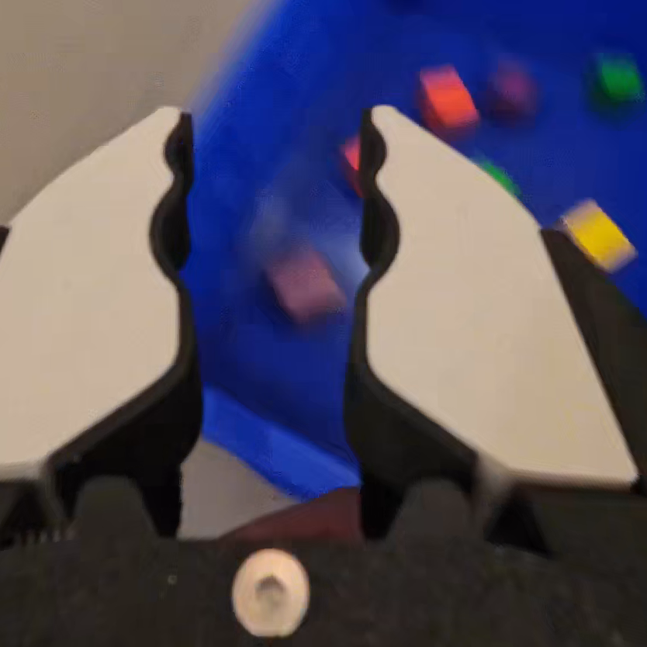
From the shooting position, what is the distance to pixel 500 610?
0.057m

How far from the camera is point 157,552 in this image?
0.058 m

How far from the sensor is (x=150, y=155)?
0.334 feet

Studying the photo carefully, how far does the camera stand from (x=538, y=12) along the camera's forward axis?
33.6 cm

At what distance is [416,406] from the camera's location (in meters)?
0.073

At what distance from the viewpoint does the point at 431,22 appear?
34.8 cm

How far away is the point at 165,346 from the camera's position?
76 millimetres

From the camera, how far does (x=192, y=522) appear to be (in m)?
0.289
